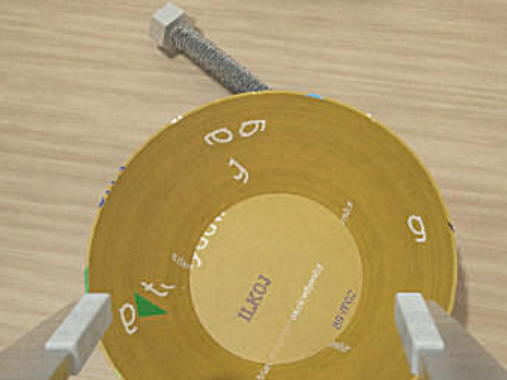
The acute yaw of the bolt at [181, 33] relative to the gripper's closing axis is 43°.
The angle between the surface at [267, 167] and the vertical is 39°.
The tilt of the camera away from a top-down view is 25°.
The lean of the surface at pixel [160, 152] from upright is 33°.
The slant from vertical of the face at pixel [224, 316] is 90°.
